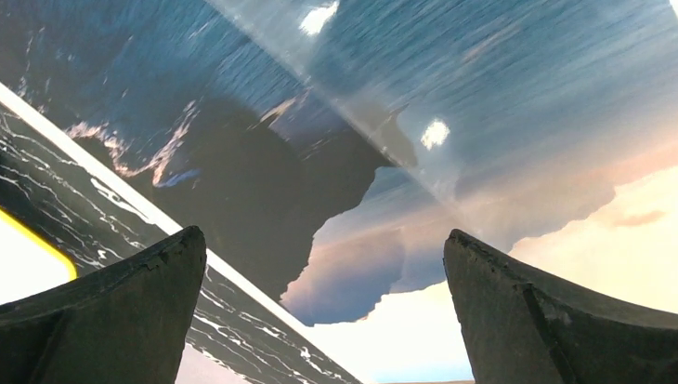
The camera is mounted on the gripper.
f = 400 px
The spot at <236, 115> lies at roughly 18.7 cm from the camera.
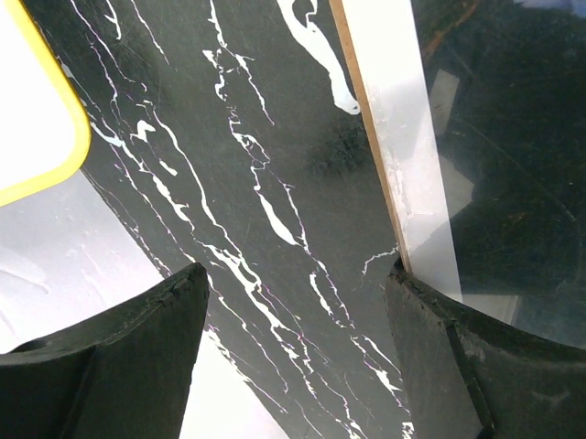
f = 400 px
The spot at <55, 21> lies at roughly 17.3 cm from the camera.
